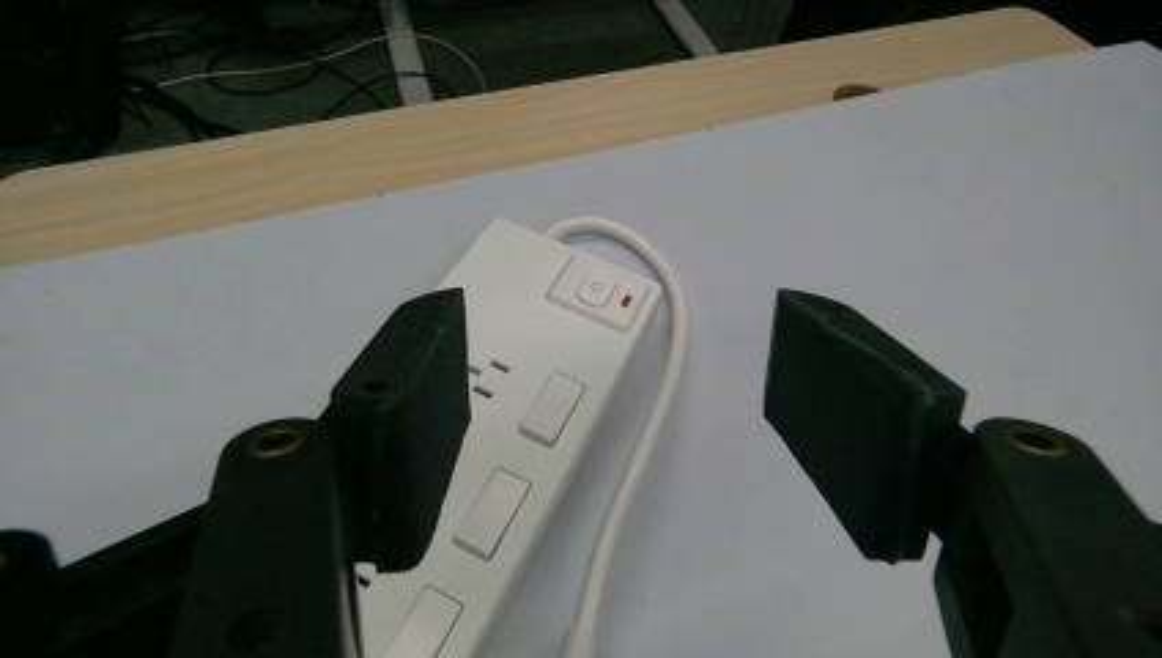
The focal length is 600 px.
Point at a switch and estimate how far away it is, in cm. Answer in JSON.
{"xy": [480, 527], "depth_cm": 19.6}
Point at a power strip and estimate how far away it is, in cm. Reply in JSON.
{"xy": [557, 308], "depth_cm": 25.1}
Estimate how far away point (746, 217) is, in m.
0.323
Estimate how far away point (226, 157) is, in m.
0.352
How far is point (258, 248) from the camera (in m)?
0.290
